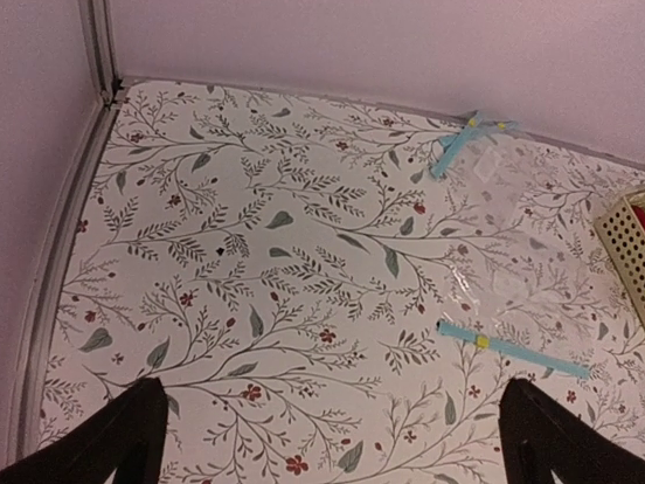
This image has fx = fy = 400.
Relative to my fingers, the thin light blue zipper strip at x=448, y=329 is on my right.
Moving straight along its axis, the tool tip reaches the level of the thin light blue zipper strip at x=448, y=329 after 24.3 centimetres.
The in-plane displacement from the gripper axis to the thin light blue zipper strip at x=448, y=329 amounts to 12.4 centimetres to the right and 20.7 centimetres down.
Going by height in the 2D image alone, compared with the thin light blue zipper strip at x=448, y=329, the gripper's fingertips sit lower.
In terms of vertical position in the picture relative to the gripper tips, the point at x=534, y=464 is further down.
